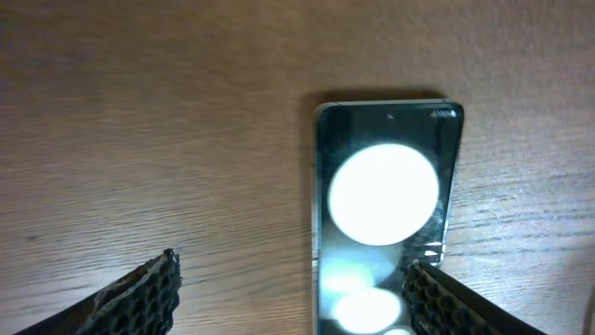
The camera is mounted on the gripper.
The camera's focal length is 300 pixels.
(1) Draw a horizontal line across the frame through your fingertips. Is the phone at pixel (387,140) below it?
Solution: nope
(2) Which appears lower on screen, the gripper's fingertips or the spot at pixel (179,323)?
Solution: the spot at pixel (179,323)
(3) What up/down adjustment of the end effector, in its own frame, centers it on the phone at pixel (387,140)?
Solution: up by 2.1 centimetres
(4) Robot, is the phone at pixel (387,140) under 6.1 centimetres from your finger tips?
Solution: nope
